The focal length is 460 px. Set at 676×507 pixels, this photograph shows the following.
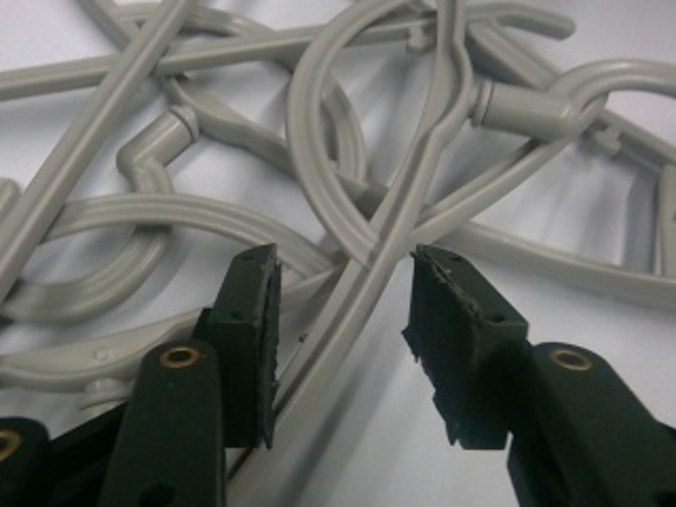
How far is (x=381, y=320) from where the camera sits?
0.140 m

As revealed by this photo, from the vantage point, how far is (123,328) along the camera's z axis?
0.424 feet

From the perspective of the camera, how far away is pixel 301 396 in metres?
0.094

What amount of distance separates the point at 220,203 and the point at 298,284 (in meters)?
0.041

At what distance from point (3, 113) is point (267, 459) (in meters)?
0.157

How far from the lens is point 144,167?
144 mm

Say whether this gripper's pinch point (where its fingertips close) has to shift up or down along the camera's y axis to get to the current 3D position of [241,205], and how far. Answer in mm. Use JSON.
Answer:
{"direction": "up", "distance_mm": 23}

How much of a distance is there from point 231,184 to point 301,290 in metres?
0.060

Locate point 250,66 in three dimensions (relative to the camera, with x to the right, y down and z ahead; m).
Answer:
(-0.035, -0.073, 0.177)

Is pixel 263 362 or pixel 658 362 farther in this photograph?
pixel 658 362

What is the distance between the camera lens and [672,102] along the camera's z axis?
0.637 ft

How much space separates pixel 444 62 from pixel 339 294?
0.083 meters

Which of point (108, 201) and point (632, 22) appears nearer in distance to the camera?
point (108, 201)

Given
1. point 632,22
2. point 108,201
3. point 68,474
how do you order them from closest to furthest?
point 68,474, point 108,201, point 632,22

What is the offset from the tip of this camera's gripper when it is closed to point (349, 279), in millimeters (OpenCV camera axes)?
(1, -1, 1)

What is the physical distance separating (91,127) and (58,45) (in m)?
0.061

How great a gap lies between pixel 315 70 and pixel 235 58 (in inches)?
1.72

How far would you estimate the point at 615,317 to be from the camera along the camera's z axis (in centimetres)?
14.9

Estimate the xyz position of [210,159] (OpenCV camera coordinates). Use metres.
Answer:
(-0.045, -0.033, 0.157)

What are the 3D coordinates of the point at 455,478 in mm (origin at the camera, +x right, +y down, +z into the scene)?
(31, 60, 123)

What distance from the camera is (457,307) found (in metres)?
0.082

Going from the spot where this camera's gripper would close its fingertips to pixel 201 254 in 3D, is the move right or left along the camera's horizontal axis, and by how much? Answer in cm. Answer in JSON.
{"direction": "left", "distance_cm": 4.5}

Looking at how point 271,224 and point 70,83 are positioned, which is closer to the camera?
point 271,224

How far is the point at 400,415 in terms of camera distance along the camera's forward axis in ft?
0.422

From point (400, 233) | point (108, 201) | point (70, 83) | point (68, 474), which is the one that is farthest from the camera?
point (70, 83)

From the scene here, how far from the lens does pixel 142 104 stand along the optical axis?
0.539ft

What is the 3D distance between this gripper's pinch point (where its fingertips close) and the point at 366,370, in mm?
33
